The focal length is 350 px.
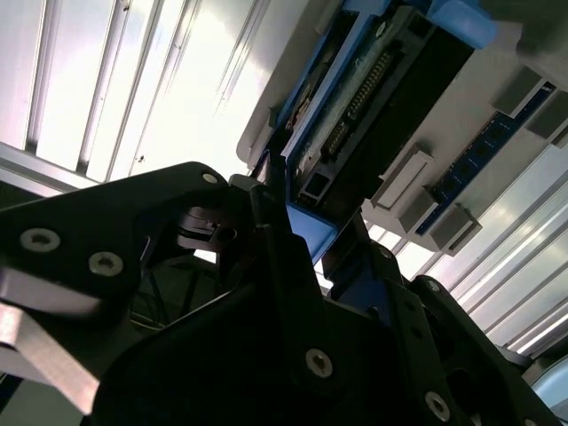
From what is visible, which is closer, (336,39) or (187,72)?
(336,39)

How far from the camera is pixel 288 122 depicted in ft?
0.638

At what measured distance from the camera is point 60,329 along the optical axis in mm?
64

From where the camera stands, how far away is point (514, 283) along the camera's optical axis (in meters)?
0.351

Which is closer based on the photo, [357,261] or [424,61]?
[424,61]

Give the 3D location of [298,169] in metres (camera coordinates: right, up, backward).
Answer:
(0.006, 0.016, -0.136)

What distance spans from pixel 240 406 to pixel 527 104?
262 millimetres

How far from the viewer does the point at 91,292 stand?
0.205ft

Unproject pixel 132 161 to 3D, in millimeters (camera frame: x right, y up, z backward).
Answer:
(-121, 40, -284)

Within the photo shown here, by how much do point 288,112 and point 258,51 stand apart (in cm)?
6.4

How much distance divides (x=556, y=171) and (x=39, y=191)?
1.416 ft

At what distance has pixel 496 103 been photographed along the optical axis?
0.248 meters

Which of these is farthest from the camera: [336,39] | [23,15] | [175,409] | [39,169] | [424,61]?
[39,169]

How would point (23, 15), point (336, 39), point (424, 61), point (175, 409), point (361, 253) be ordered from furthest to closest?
point (23, 15) → point (336, 39) → point (361, 253) → point (424, 61) → point (175, 409)

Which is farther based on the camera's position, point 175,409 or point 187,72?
point 187,72

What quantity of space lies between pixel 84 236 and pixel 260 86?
0.204 meters

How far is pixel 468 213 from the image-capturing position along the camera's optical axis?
11.40 inches

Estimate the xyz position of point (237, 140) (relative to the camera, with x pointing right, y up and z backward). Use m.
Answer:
(-0.035, 0.054, -0.273)

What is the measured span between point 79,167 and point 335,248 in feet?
0.799

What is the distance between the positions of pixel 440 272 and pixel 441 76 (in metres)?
0.284

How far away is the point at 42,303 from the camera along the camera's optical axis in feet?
0.208

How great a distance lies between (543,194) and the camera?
0.298 m

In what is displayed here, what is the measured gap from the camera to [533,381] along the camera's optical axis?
382mm
